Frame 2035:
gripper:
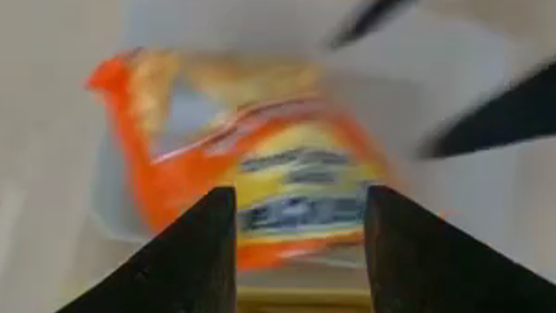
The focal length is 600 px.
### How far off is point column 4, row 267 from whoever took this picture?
30.1cm

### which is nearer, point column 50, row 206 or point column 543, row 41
point column 50, row 206

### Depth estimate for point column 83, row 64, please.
33.1cm

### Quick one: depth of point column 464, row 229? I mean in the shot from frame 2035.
35.0cm

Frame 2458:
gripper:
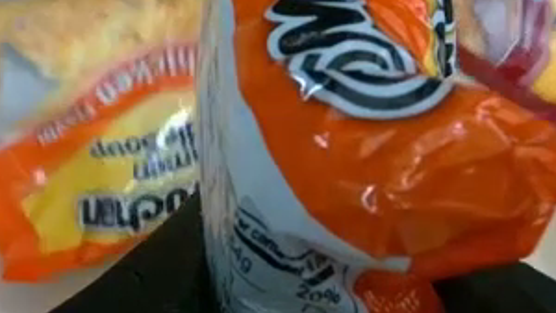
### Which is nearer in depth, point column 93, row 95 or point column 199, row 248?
point column 199, row 248

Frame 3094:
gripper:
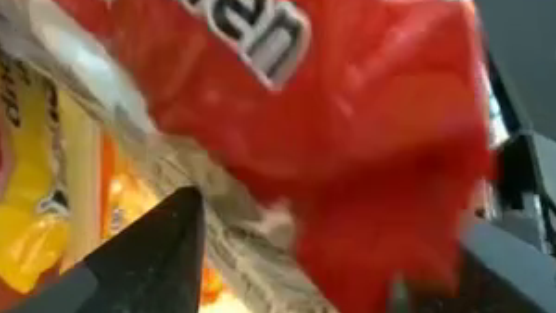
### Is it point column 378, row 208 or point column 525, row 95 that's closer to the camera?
point column 378, row 208

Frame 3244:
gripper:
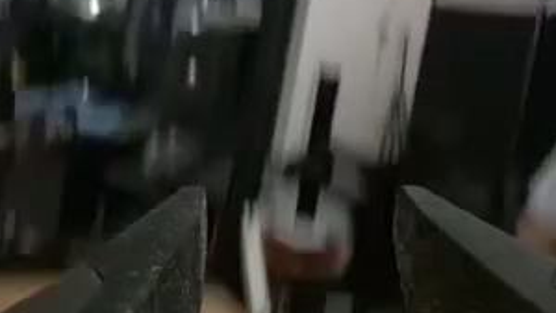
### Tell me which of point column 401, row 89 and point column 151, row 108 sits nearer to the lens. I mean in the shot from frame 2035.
point column 151, row 108

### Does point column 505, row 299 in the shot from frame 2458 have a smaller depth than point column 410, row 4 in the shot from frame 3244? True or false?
true

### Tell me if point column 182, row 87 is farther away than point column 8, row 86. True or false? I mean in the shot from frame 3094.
false

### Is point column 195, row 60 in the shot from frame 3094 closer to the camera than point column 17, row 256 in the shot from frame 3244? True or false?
true

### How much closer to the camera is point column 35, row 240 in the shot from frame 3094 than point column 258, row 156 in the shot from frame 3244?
66.4cm

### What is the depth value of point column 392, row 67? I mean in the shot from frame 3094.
6.9cm

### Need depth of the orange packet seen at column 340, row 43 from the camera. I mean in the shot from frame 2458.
6.7cm

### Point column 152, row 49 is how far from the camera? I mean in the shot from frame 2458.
20.8cm

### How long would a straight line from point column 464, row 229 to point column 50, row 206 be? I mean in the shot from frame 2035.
22.8cm

